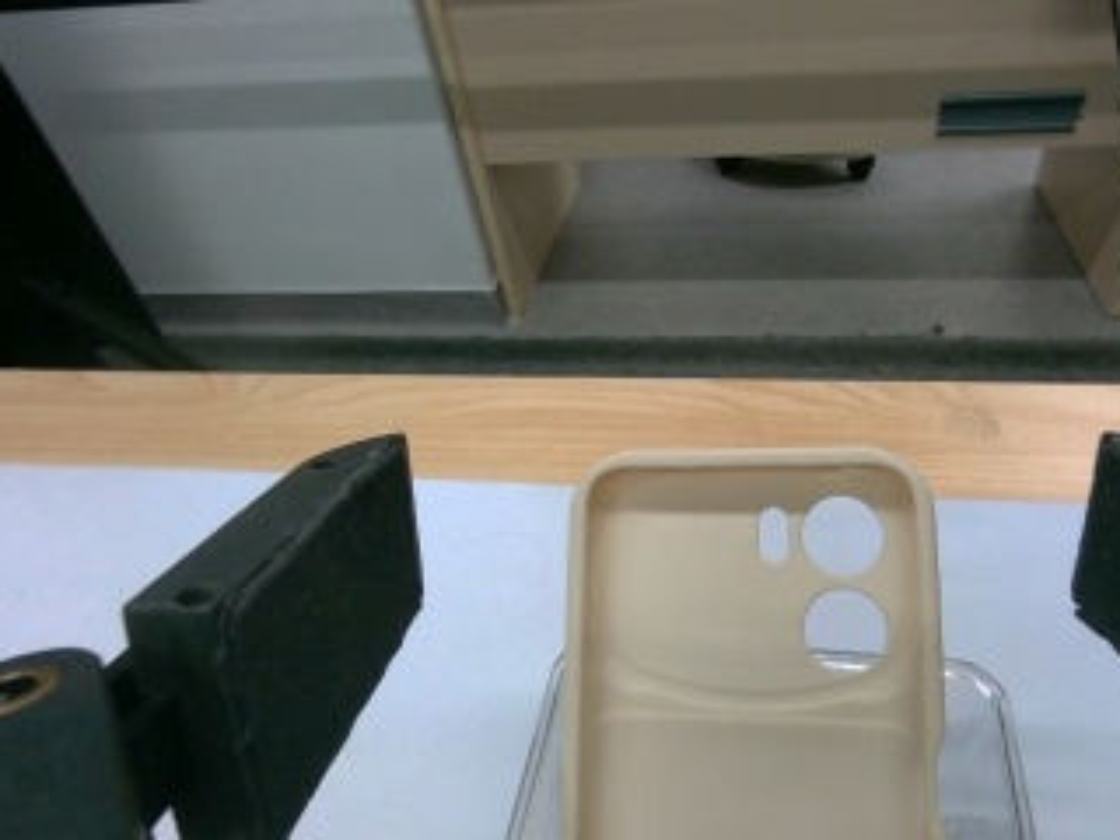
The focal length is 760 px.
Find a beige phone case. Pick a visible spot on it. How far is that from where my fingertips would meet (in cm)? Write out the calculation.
Where the fingertips would meet: at (737, 463), depth ≈ 11.2 cm
Beige phone case: at (750, 684), depth ≈ 17.0 cm
Ahead = object depth - fingertip depth = 17.0 - 11.2 = 5.8 cm
Right of the fingertips ≈ 0.8 cm
Down from the fingertips ≈ 5.3 cm
Distance = √(ahead² + right² + down²) = √(5.8² + 0.8² + 5.3²) = 7.9 cm
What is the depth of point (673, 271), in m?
1.645
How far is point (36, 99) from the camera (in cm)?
135.1
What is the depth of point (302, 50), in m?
1.232
